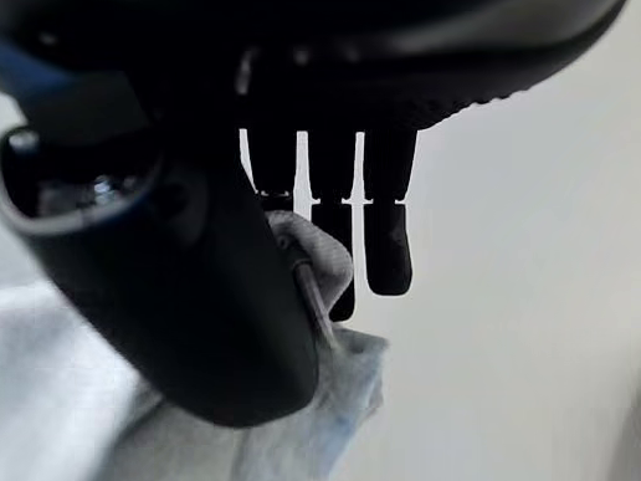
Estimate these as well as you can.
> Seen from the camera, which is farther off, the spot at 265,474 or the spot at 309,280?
the spot at 265,474
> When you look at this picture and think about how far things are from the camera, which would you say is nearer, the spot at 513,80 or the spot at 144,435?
the spot at 513,80
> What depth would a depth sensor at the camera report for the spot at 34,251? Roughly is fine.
6 cm
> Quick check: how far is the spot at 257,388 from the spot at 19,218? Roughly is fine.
6 cm
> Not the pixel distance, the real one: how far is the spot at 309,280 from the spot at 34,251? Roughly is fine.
6 cm
